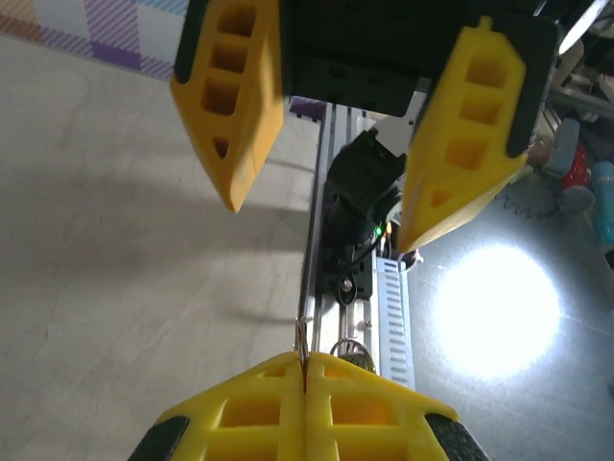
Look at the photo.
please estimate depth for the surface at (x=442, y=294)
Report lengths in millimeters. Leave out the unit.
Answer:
499
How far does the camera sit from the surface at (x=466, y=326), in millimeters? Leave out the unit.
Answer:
477
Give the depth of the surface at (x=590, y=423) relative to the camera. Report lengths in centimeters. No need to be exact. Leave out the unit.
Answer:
43
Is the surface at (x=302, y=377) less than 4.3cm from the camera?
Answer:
No
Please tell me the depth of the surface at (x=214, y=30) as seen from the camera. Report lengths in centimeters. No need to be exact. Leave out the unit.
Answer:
11
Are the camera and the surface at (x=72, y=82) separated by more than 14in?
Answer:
Yes
